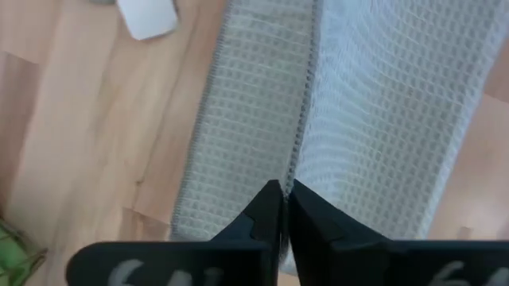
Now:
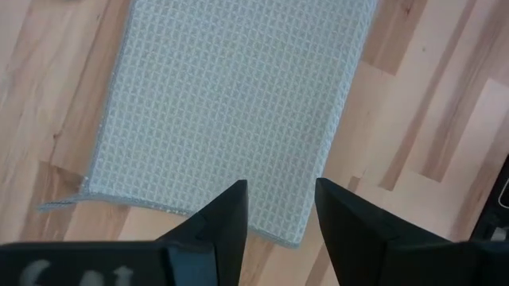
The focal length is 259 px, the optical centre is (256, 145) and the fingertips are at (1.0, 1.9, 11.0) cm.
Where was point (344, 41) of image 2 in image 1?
[459, 80]
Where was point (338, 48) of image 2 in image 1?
[451, 88]
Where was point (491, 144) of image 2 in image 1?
out of view
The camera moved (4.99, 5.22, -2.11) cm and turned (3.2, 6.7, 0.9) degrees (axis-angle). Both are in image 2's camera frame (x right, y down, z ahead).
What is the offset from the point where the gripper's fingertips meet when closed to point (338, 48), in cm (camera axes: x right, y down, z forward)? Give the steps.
In image 1: (451, 88)
Lens distortion: small
Without the rotation = (451, 88) rotated by (-3.2, -6.7, -0.9) degrees = (405, 104)
Disparity in x = 405 − 338 = 67 px
Pixels from centre = 405 − 256 = 149 px
Depth = (focal length × move right − pixels from centre × move ahead) / disparity = (259 × 4.99 − 149 × (-2.11)) / 67 = (1292.41 − (-314.39)) / 67 = 1606.8 / 67 = 24.0 cm
Right of the camera = (x − centre x) × depth / focal length = (338 − 256) × 24.0 / 259 = 7.6 cm
Down from the camera = (y − centre y) × depth / focal length = (48 − 145) × 24.0 / 259 = -9.0 cm
Offset = (right, down, depth) − fingertips = (7.6, -9.0, 24.0) − (1.0, 1.9, 11.0) = (6.6, -10.9, 13.0) cm
Would closing now pinch that exact spot? no
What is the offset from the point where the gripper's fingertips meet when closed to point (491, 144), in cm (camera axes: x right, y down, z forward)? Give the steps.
In image 1: out of view, so can't triangulate
Depth by eye ≈ 25.0 cm
Right of the camera ≈ 23.0 cm
Down from the camera ≈ -0.1 cm
Offset = (right, down, depth) − fingertips = (23.0, -0.1, 25.0) − (1.0, 1.9, 11.0) = (22.0, -2.0, 14.0) cm
Would closing now pinch that exact spot? no
